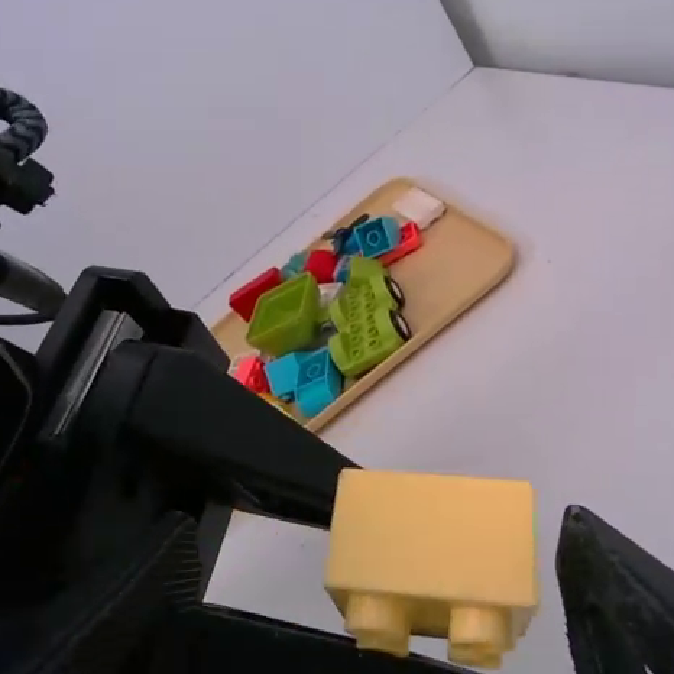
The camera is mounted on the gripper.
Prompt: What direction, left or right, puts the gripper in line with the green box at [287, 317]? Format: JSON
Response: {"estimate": "left"}

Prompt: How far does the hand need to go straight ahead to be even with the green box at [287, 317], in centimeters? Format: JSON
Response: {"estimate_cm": 38.5}

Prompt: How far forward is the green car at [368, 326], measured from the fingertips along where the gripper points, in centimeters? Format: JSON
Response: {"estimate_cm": 33.6}

